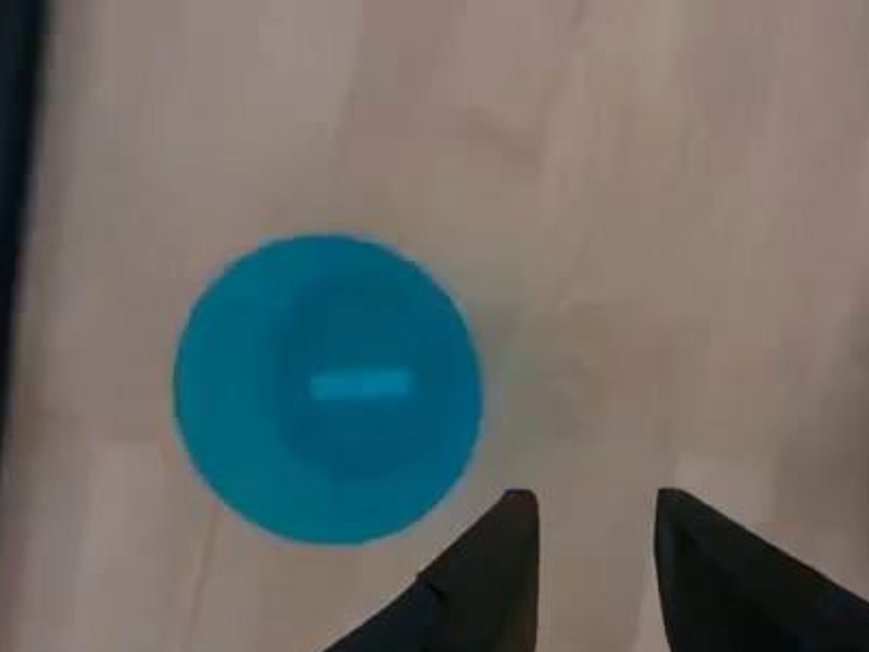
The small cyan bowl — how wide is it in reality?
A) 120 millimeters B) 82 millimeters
A)
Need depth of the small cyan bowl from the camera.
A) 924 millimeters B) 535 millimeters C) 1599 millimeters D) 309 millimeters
D)
